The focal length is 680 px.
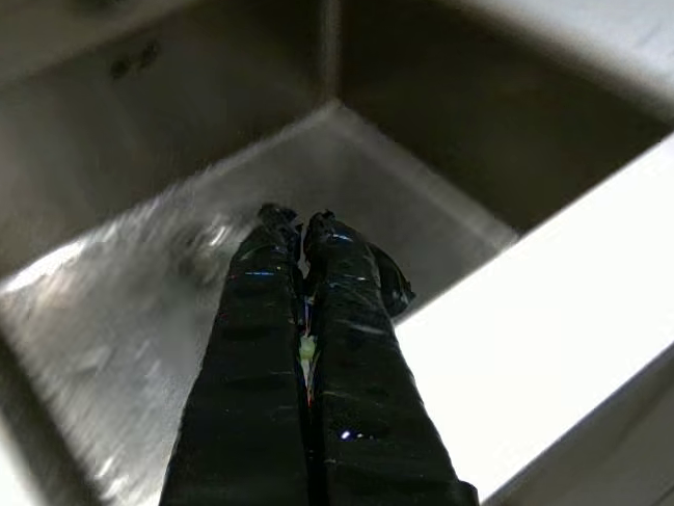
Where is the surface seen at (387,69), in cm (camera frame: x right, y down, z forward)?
(5.1, -19.4, 75.6)

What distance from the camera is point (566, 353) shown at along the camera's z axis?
381 mm

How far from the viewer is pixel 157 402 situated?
598mm

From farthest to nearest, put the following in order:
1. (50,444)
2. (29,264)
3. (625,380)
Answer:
(29,264) → (50,444) → (625,380)

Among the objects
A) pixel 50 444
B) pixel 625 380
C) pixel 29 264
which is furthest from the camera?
pixel 29 264

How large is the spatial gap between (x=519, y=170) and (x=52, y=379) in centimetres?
48.4

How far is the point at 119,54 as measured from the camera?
0.621m

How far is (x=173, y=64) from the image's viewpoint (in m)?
0.668

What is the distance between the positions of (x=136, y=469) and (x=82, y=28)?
402mm

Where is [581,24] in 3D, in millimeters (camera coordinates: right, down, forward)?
(190, -180, 589)

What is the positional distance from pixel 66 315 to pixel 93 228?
0.109 m

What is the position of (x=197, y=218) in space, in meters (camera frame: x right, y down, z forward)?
(-0.154, -0.036, 0.736)

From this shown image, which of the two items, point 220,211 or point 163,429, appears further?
point 220,211

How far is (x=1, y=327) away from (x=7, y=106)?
0.217 m

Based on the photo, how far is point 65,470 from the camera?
0.541 m

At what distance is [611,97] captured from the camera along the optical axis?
0.575m

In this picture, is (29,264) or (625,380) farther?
(29,264)

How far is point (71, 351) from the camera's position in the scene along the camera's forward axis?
624 millimetres

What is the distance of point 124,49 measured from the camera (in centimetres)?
62.1

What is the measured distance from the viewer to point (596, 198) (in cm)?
45.7

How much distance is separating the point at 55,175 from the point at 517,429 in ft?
1.629

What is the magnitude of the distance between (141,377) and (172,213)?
0.206 meters
